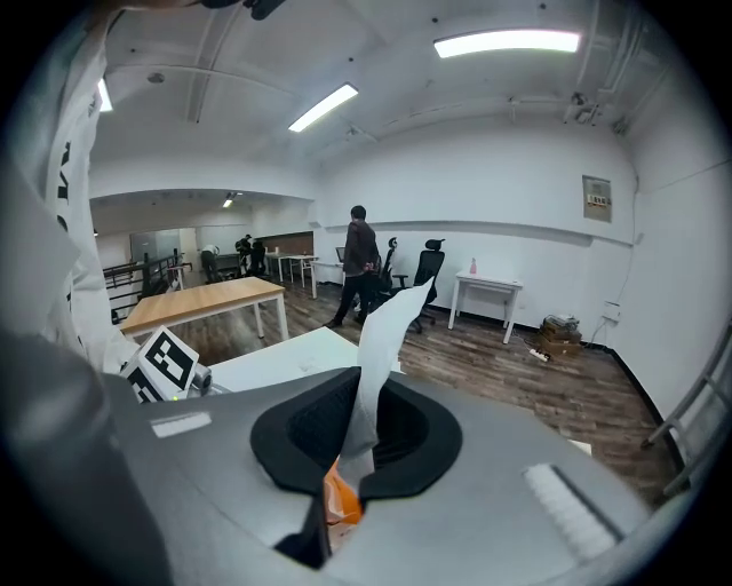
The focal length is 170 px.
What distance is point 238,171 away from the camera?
2.102m

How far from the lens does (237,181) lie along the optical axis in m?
2.153

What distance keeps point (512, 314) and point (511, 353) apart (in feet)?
1.304

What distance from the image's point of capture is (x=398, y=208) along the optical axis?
8.021ft

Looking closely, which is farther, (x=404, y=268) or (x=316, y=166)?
(x=316, y=166)

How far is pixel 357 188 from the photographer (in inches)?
111.04

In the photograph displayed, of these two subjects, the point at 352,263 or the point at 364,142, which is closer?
the point at 352,263

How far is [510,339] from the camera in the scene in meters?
1.580

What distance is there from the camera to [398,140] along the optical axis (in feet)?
6.954

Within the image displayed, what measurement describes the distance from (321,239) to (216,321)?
264.0cm

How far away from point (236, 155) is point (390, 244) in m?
2.917

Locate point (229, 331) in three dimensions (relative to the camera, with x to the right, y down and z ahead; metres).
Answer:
(-1.685, 0.549, 1.763)

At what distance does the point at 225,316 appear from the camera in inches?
84.46

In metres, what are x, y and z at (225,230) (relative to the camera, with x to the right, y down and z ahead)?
(-4.388, -1.769, 4.378)

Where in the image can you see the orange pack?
(340,499)

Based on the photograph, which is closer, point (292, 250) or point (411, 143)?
point (411, 143)

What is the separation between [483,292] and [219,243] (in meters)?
6.672

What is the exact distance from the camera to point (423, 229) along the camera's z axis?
92.16 inches
